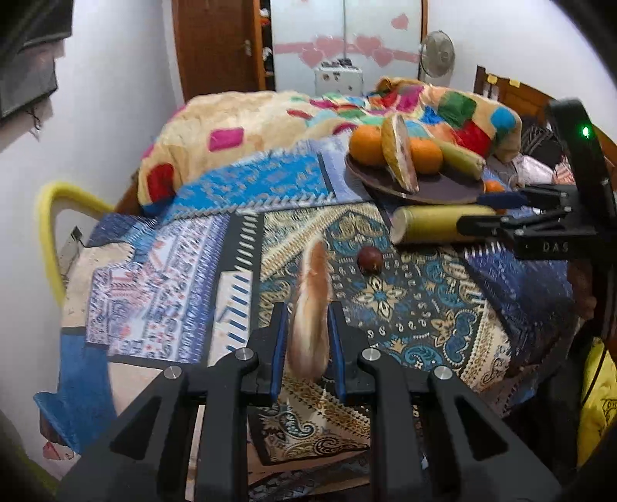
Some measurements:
> Quick check: how far is the patterned cloth at <404, 301> from the peeled pomelo segment at <312, 309>? Tell me briefly.
That's roughly 0.084 metres.
> Estimate the extra distance from the camera to the patterned cloth at <404, 301> compared with the peeled pomelo segment at <312, 309>. Tell me briefly.
The patterned cloth at <404, 301> is farther by 0.050 metres.
> Is the point at <402, 335> more remote from the camera than the point at <194, 195>?
No
> I'm trying to figure out if the point at <353, 336> or the point at <491, 128> is closer to the camera. Which? Tell me briefly.
The point at <353, 336> is nearer.
> What's the camera's distance to the point at <339, 406>? Tell me briefly.
Estimated at 0.108 metres.
> From the camera, how far is the point at <314, 226>? Tell me briefly.
Depth: 0.225 metres.
